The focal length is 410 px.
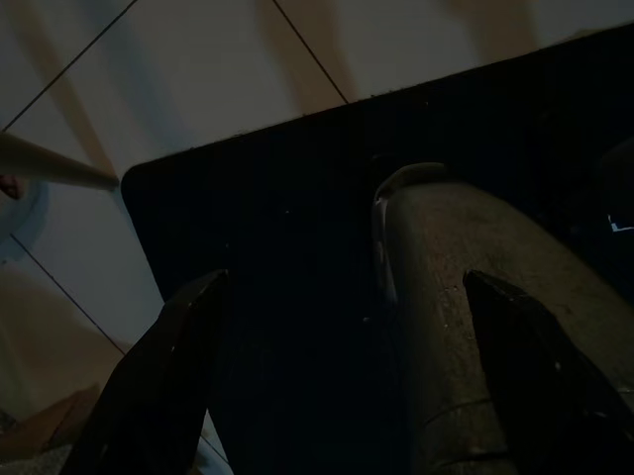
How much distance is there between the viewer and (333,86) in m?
0.53

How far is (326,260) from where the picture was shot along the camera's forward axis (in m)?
0.57

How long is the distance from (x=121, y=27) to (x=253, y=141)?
23.0cm

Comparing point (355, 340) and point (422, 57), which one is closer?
point (422, 57)

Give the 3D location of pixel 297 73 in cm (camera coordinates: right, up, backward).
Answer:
(-3.1, 21.6, -53.2)

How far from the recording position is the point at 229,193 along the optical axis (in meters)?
0.56

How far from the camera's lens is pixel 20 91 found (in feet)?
1.84

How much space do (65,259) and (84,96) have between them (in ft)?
0.80

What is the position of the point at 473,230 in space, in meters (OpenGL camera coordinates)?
(0.058, 0.003, -0.154)

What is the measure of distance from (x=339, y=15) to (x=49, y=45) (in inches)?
15.54

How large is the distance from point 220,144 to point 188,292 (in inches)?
19.44

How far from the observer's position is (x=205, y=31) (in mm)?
529

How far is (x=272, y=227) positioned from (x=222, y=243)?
0.255 feet

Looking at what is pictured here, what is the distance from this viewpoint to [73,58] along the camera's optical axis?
0.55 meters

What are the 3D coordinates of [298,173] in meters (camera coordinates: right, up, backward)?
(-0.030, 0.087, -0.553)

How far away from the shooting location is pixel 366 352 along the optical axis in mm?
597

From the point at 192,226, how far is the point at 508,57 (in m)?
0.47

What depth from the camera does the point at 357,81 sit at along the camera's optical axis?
1.734 feet

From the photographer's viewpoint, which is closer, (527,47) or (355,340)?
(527,47)

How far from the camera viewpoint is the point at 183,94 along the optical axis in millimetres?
545

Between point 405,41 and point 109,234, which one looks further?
point 109,234
